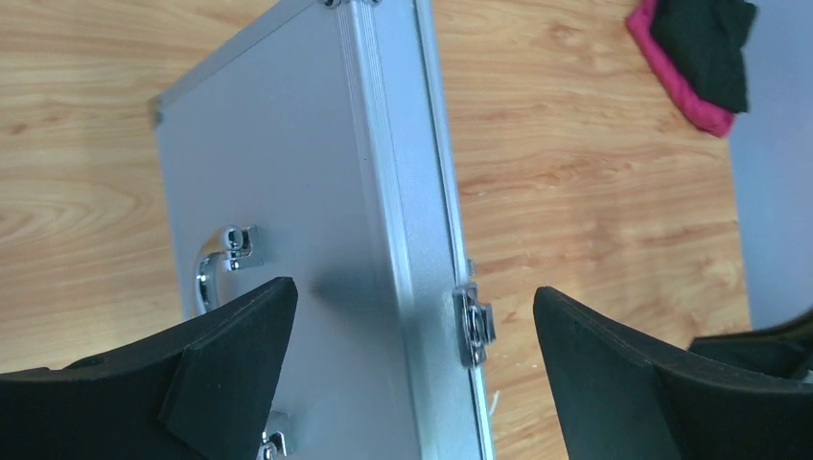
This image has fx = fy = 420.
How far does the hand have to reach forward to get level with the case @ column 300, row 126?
4.9 cm
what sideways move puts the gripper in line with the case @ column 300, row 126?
4.3 cm left
